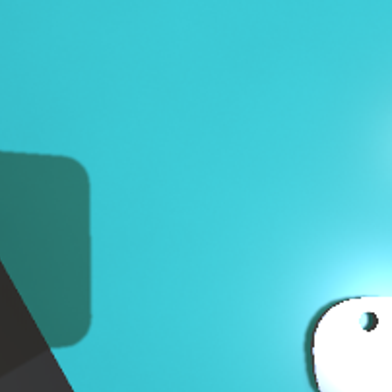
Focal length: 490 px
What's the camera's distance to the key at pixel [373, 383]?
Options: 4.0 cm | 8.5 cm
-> 8.5 cm
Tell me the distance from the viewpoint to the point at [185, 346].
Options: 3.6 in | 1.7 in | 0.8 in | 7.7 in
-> 3.6 in
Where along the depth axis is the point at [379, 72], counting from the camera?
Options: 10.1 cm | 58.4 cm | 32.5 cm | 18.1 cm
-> 10.1 cm
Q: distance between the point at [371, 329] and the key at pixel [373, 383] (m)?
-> 0.010 m
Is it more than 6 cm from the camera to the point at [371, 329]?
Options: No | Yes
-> Yes
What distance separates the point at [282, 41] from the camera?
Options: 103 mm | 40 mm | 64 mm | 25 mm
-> 103 mm
